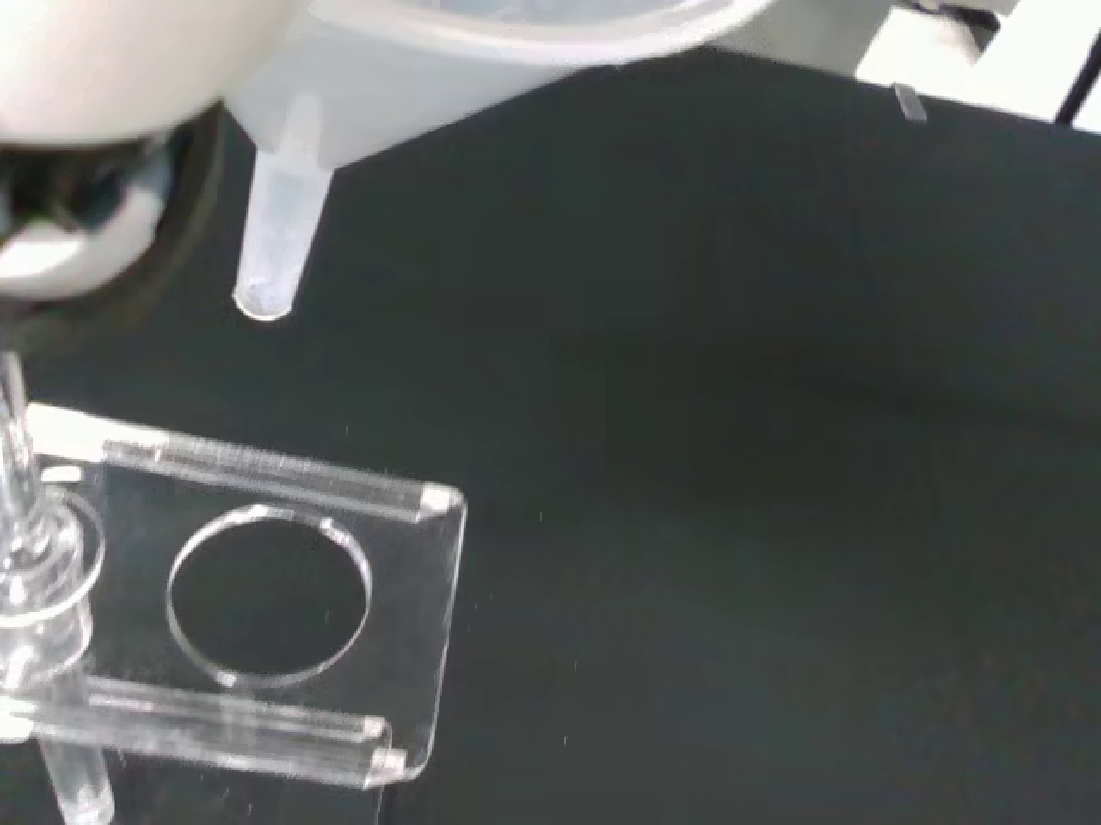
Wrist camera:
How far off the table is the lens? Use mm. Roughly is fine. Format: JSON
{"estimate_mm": 410}

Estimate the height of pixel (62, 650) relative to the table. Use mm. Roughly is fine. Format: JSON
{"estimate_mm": 177}

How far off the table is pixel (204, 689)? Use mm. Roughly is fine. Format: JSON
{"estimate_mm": 177}

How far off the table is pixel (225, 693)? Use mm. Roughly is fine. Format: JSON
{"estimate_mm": 178}

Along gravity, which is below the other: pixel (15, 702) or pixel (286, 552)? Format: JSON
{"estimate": "pixel (286, 552)"}

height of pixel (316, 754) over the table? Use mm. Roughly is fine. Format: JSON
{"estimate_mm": 174}

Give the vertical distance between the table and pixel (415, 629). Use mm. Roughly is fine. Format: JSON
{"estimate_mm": 180}

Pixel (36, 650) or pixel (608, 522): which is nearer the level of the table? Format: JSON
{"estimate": "pixel (608, 522)"}

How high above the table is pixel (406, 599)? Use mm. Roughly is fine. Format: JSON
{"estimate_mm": 180}

